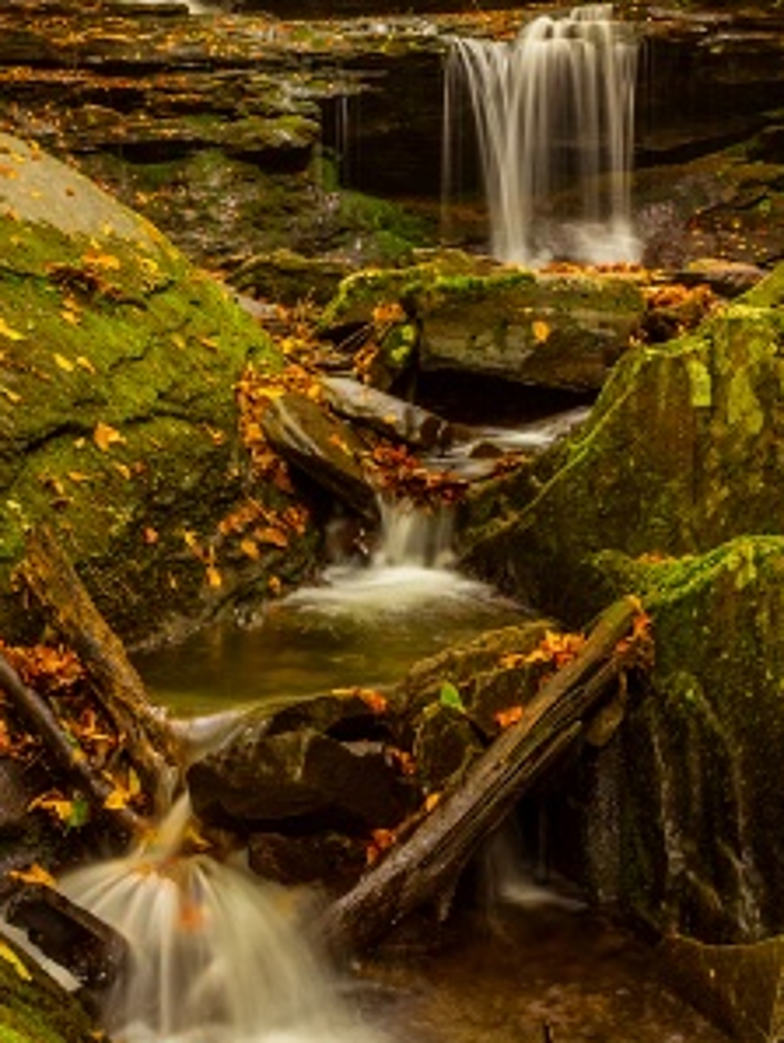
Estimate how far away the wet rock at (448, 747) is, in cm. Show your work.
Edge pixels: (438, 701), (438, 792)
Physical size ≈ 33.2 cm
Apparent size = 792 − 701 = 91 px
Focal length ≈ 1250 px
Depth = focal length × physical size ÷ apparent size = 1250 × 33.2 ÷ 91 = 456.0 cm
